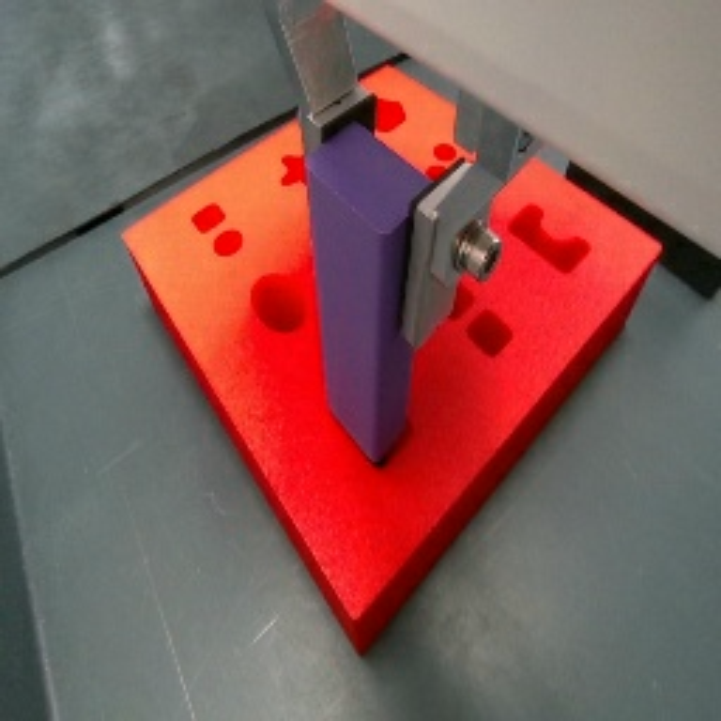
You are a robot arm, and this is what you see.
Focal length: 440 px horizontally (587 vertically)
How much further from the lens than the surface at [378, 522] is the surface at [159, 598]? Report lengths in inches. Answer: 1.5 inches farther.
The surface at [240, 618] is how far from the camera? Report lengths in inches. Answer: About 8.4 inches.
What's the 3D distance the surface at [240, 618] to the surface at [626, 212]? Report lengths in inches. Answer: Straight line: 12.7 inches.
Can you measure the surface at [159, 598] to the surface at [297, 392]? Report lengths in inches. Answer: Looks like 4.2 inches.
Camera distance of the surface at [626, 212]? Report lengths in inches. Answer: Approximately 12.4 inches.
